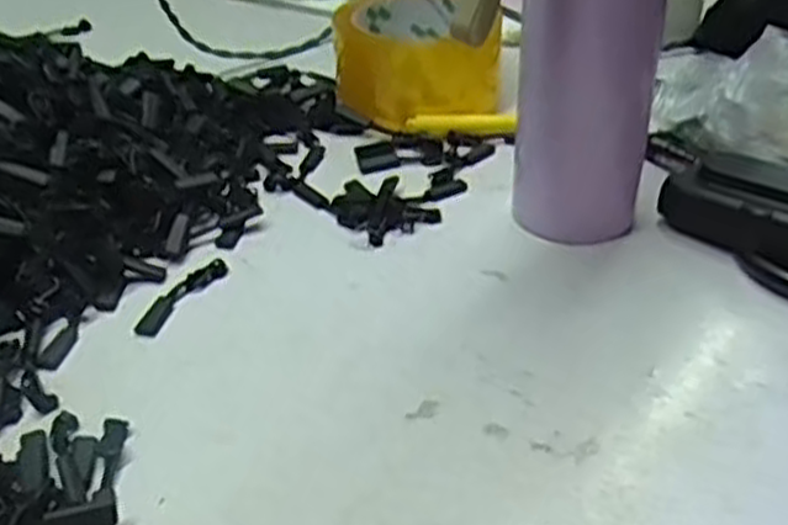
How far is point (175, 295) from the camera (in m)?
0.419
